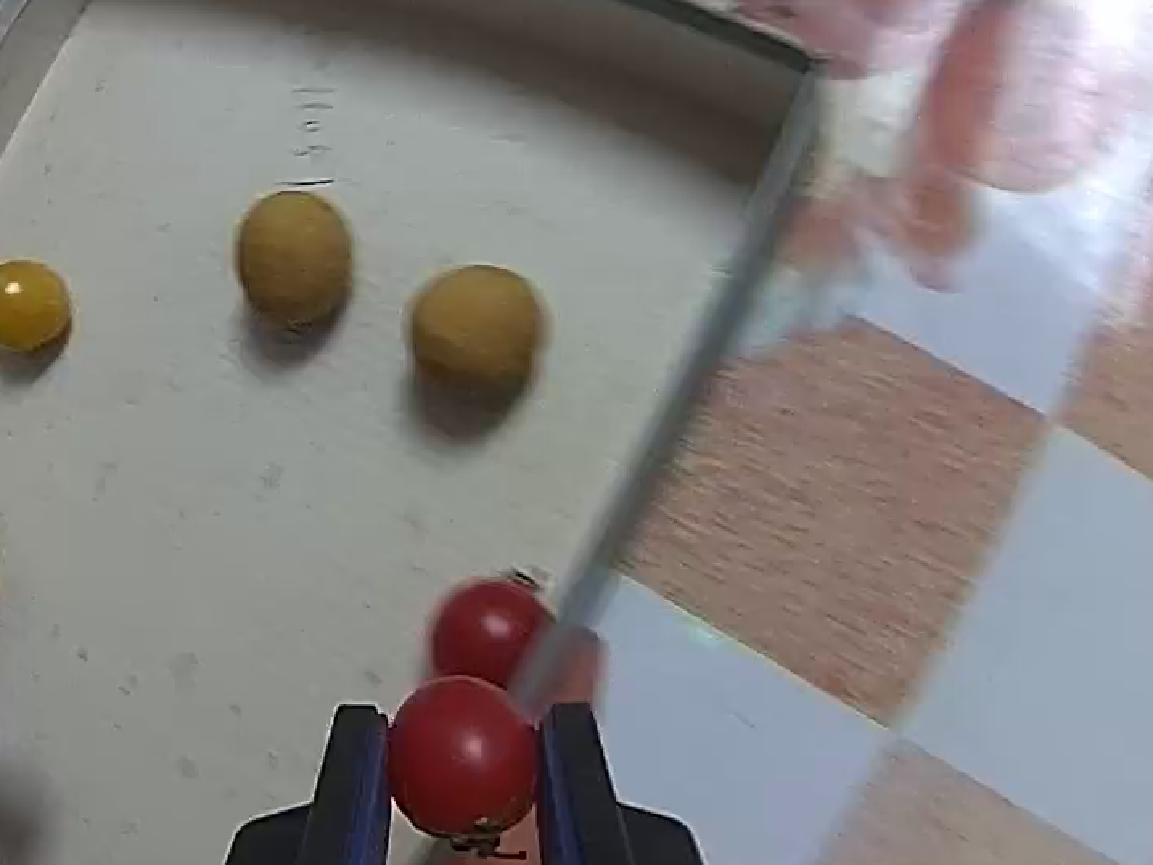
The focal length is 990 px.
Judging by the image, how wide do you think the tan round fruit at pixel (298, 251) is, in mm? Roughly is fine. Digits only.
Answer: 24
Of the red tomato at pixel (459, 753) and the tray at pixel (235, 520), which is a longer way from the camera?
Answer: tray
